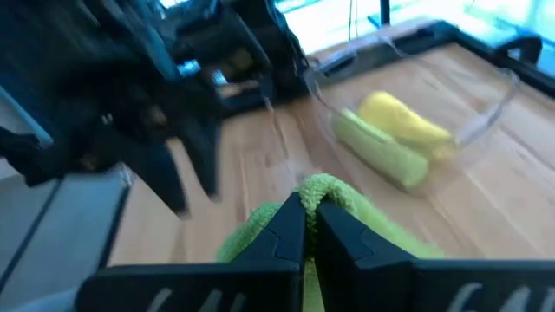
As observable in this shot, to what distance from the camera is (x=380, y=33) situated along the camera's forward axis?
69.5 centimetres

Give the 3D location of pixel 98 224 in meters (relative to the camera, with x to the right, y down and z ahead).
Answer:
(-1.088, 0.403, 1.659)

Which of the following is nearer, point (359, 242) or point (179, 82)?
point (359, 242)

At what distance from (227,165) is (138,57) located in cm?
36.1

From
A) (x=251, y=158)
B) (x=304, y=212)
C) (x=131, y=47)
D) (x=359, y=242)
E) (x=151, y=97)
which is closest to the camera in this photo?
(x=359, y=242)

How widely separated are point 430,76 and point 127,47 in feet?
1.785

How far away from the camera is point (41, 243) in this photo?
1678mm

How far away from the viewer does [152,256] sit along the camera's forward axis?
42.0cm

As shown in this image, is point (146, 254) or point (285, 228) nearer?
point (285, 228)

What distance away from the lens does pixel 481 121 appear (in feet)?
1.403

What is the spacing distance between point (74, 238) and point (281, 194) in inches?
68.98

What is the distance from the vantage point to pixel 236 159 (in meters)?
0.526

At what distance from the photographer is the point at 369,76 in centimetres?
59.4

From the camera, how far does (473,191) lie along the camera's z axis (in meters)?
0.352

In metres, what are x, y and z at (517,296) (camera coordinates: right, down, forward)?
(0.031, 0.018, 0.036)

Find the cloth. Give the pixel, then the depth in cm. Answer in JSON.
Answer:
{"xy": [334, 195], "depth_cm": 9.7}

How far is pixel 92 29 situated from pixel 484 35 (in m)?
0.667

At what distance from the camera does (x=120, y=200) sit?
532 millimetres
